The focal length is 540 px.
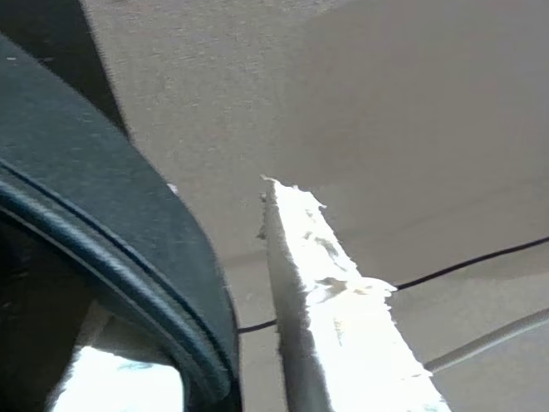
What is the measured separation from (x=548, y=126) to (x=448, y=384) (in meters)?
0.291

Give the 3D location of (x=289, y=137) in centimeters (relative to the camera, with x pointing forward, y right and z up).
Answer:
(35.1, 0.8, 4.3)

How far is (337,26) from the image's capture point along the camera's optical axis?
29.4 centimetres

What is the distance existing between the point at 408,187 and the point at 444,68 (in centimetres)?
8.6

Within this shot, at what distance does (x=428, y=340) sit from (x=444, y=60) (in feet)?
0.875

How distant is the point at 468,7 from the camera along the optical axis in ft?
0.905

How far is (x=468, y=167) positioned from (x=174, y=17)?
0.193 metres

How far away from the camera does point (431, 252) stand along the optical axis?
399mm

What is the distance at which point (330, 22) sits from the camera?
293 mm

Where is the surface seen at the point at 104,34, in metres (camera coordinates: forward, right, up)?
(0.315, -0.103, 0.104)

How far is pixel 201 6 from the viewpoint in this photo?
296 mm

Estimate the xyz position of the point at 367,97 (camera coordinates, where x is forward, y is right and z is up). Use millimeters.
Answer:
(320, 51, 61)

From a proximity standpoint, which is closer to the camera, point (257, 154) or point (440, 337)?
point (257, 154)

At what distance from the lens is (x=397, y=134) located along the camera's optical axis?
0.334 meters

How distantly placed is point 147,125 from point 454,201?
20.6cm

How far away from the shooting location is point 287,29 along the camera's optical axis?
299 millimetres

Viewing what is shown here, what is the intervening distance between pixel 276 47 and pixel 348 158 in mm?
87

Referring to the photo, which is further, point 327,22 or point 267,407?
point 267,407

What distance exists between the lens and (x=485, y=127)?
12.61 inches

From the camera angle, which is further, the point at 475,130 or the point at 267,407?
the point at 267,407

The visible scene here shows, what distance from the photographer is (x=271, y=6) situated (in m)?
0.292
